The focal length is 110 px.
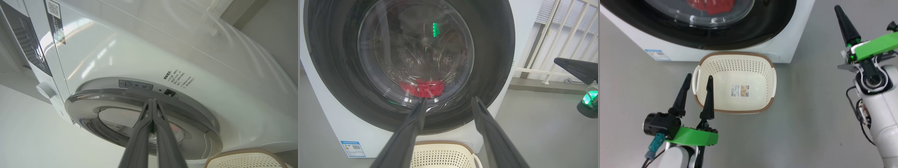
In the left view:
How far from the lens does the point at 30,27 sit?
19.2 cm

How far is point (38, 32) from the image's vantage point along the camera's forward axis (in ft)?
0.624

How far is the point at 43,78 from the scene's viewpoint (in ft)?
1.002

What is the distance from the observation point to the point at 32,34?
0.662 feet

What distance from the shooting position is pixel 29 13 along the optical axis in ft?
0.561

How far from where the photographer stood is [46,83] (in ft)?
1.066
